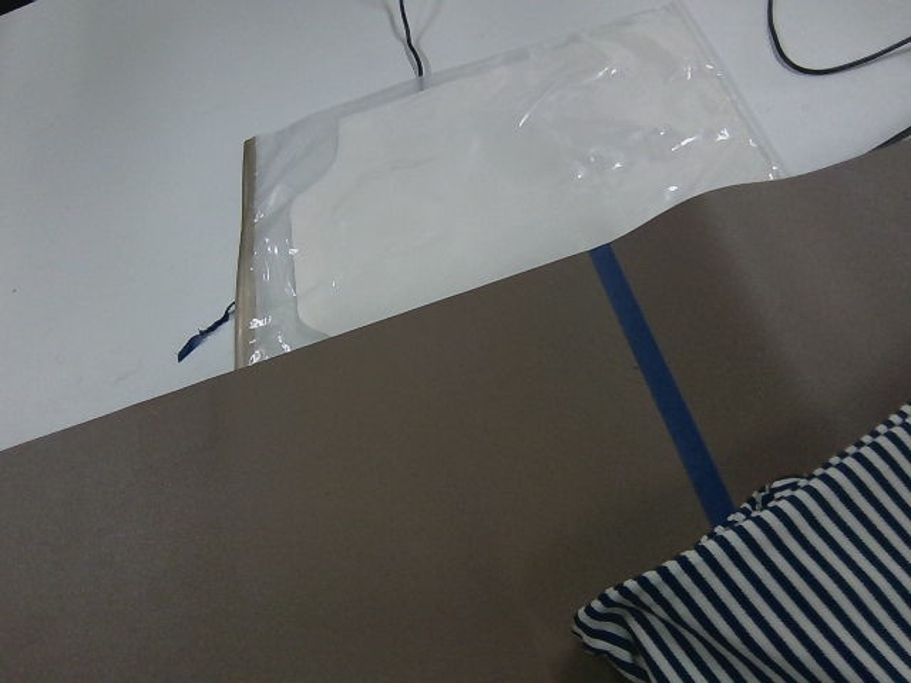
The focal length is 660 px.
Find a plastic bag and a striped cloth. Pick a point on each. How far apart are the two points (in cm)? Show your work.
Plastic bag: at (453, 181), depth ≈ 48.9 cm
Striped cloth: at (792, 594), depth ≈ 19.8 cm
Difference across the image ≈ 22.1 cm
Depth difference = 48.9 - 19.8 = 29.1 cm
Total distance = sqrt(difference across the image^2 + depth difference^2) = sqrt(22.1^2 + 29.1^2) = 36.5 cm
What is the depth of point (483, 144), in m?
0.50
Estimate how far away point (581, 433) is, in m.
0.26
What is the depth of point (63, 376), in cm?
49.0
